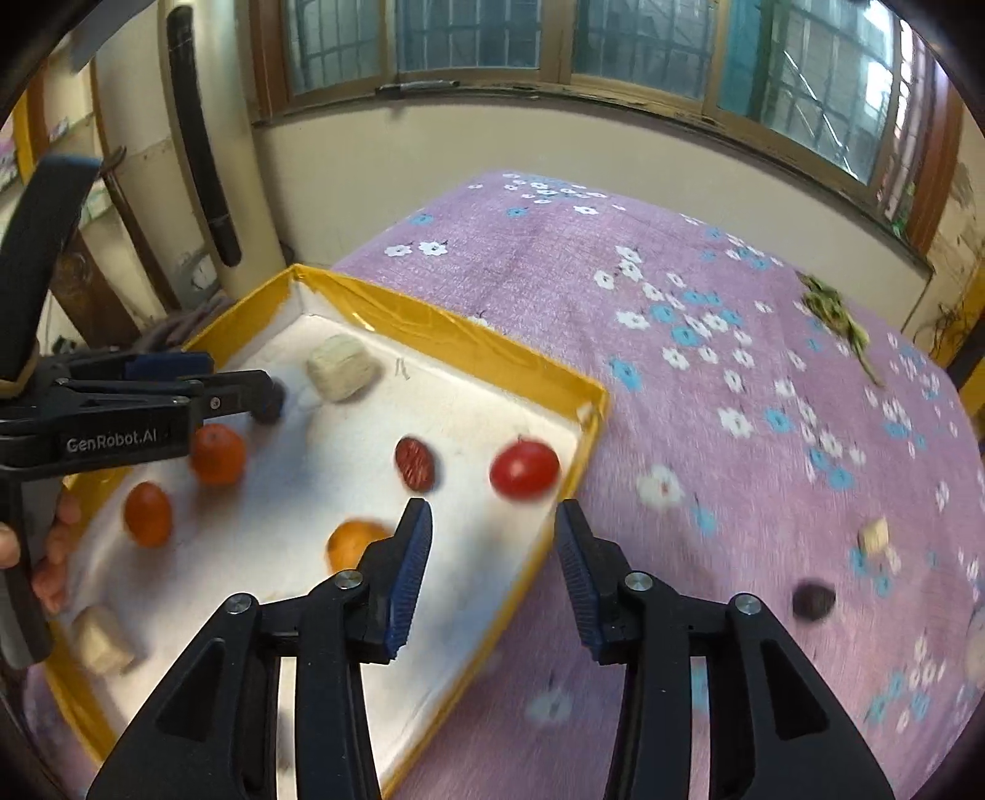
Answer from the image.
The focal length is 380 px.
Q: How much is the width of the red tomato? (Unit: mm) Return JSON.
A: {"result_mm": 31}
Q: Give me the depth of the red tomato. (Unit: mm) Return JSON.
A: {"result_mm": 166}
Q: Determine the distance from the tray seen at <460, 387> to the pale rough chunk seen at <340, 365>. (Unit: mm) Return JSON.
A: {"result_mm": 70}
